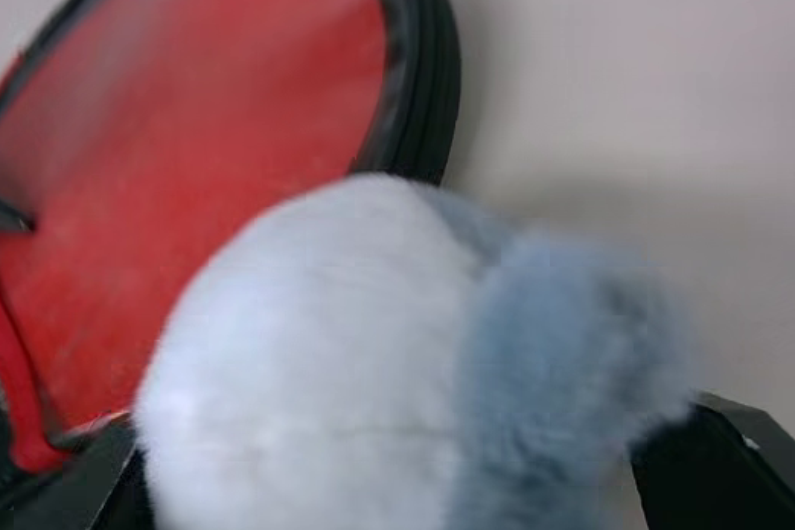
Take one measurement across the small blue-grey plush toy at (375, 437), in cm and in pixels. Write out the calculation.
True span ≈ 5.8 cm
Opposite edges: (151, 362), (604, 515)
Span in the image = sqrt((604 - 151)^2 + (515 - 362)^2) = 478 px
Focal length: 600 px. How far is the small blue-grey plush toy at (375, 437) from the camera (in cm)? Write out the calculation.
Distance from the camera = focal length * true span / span in the image = 600 * 5.8 / 478 = 7.3 cm
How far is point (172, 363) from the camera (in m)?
0.075
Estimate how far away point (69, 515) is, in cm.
6.5
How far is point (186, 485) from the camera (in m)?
0.067
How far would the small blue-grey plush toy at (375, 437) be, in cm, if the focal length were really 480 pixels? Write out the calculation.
Distance from the camera = focal length * true span / span in the image = 480 * 5.8 / 478 = 5.8 cm
